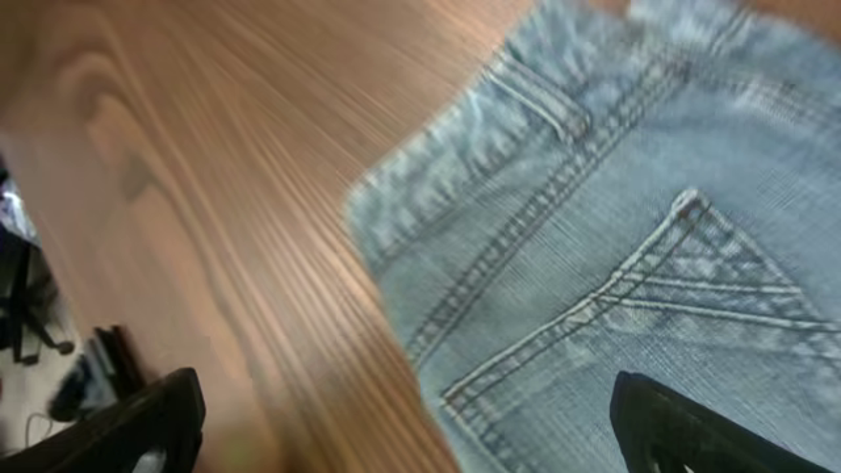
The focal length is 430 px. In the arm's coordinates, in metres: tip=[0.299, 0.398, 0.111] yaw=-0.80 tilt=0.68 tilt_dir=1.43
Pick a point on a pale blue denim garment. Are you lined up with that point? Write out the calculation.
Pale blue denim garment: at (597, 224)
Where the gripper would land if lowered vertically: (516, 338)
Error right in the image ≈ 0.033 m
Error up in the image ≈ 0.046 m
Image right, in the arm's axes = (cos(yaw), sin(yaw)) = (cos(-0.80), sin(-0.80)) = (0.697, -0.717)
Image up, in the arm's axes = (-sin(yaw), cos(yaw)) = (0.717, 0.697)
Move = error right × image right + error up × image up = 0.033 × (0.697, -0.717) + 0.046 × (0.717, 0.697) = (0.056, 0.008) m
Goal = tip + move = (0.299, 0.398) + (0.056, 0.008) = (0.355, 0.406) m
Distance to move = √(0.056² + 0.008²) = 0.057 m
Lined up (within 0.02 m)? 0.057 ≥ 0.02, so no
